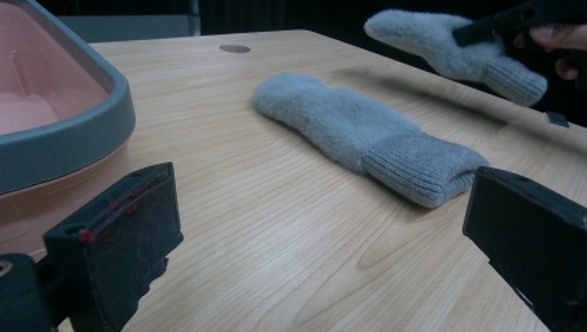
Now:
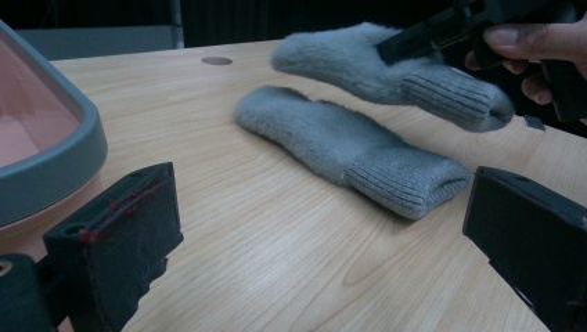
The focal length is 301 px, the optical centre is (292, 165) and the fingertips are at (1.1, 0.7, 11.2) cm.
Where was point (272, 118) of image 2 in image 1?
[290, 104]
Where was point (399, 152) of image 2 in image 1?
[417, 141]
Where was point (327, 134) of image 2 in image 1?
[345, 121]
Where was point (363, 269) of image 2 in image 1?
[378, 253]
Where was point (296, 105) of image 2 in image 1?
[315, 92]
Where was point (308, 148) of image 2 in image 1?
[325, 134]
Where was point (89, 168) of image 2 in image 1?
[115, 138]
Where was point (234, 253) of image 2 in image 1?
[250, 232]
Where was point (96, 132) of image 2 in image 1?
[125, 102]
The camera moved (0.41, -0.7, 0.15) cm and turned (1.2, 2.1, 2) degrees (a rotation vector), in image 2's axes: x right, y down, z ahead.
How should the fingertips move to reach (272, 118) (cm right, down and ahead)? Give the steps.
Same point in image 1: (290, 104)
Lens distortion: small
Without the rotation = (290, 104) rotated by (-1.2, -2.1, -2) degrees = (277, 111)
Shift in y = 111 − 118 = -7 px, too small to triangulate
Estimated depth ≈ 27.2 cm
Right of the camera = (x − centre x) × depth / focal length = (272 − 292) × 27.2 / 301 = -1.8 cm
Down from the camera = (y − centre y) × depth / focal length = (118 − 165) × 27.2 / 301 = -4.2 cm
Offset = (right, down, depth) − fingertips = (-1.8, -4.2, 27.2) − (1.1, 0.7, 11.2) = (-2.9, -4.9, 16.0) cm
Between the fingers? no
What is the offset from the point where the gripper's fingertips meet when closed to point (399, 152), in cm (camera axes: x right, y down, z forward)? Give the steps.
Same point in image 1: (417, 141)
Lens distortion: small
Without the rotation = (417, 141) rotated by (-1.2, -2.1, -2) degrees = (403, 144)
Shift in y = 144 − 152 = -8 px, too small to triangulate
Estimated depth ≈ 22.9 cm
Right of the camera = (x − centre x) × depth / focal length = (399 − 292) × 22.9 / 301 = 8.1 cm
Down from the camera = (y − centre y) × depth / focal length = (152 − 165) × 22.9 / 301 = -1.0 cm
Offset = (right, down, depth) − fingertips = (8.1, -1.0, 22.9) − (1.1, 0.7, 11.2) = (7.0, -1.7, 11.7) cm
Between the fingers? no
